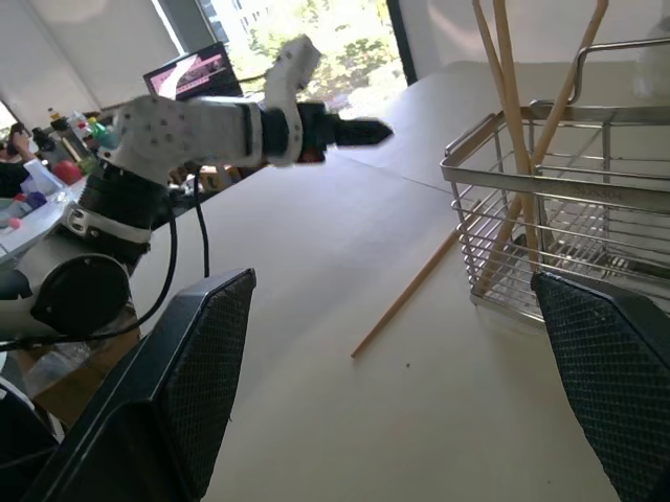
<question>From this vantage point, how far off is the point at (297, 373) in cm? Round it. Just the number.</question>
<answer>36</answer>
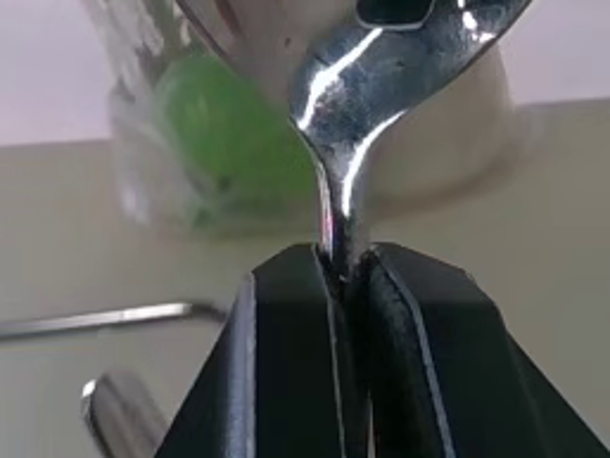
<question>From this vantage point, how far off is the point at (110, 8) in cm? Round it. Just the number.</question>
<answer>47</answer>
